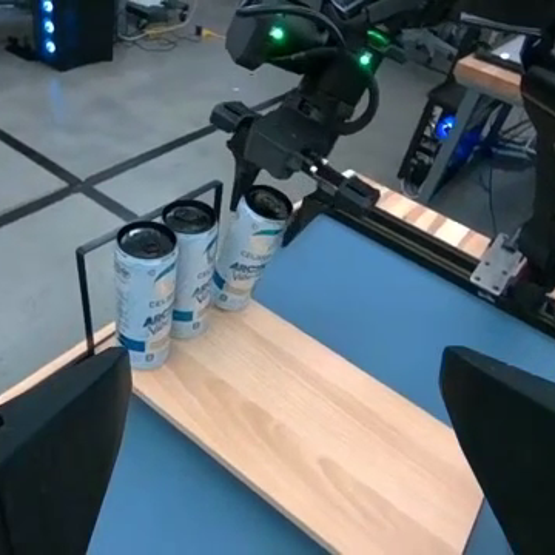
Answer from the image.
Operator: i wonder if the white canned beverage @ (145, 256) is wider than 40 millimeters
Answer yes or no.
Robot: Yes
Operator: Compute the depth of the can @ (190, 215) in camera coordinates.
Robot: 497 millimeters
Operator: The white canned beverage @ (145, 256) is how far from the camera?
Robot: 440 millimeters
